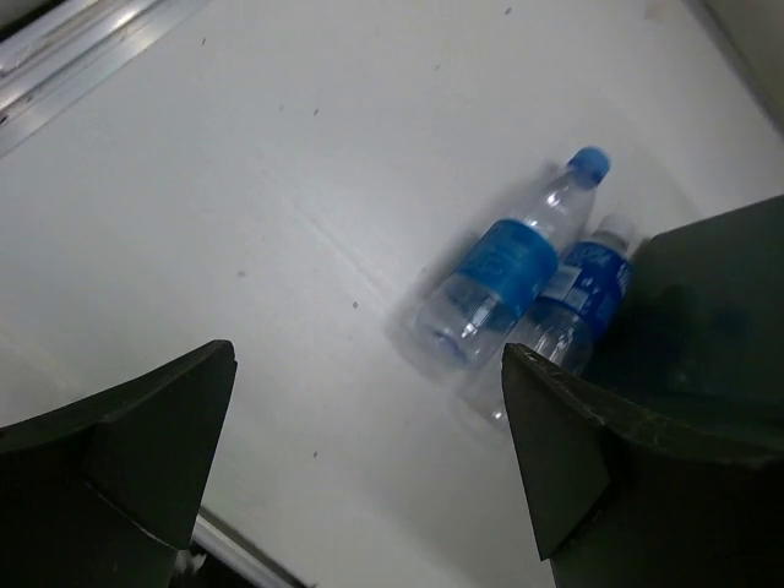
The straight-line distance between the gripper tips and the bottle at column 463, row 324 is 205 millimeters.
